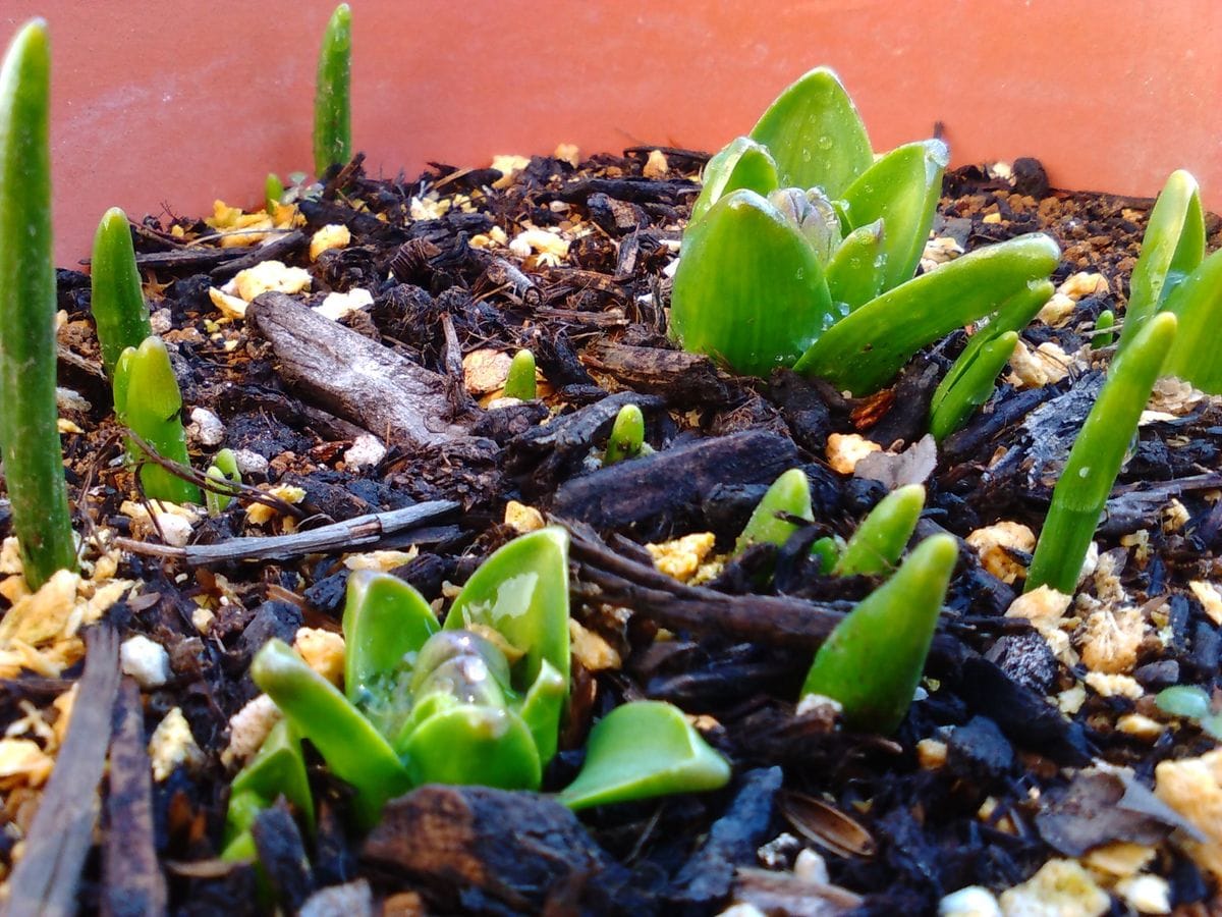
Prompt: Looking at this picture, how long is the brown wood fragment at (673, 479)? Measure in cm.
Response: 3.6 cm

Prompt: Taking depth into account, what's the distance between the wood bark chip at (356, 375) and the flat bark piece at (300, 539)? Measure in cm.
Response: 4.8 cm

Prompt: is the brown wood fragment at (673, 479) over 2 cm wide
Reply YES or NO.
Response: NO

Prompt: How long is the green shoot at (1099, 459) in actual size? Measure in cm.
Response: 4.0 cm

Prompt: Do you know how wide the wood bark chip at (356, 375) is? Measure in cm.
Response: 1.4 cm

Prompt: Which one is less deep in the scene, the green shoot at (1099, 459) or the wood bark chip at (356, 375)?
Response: the green shoot

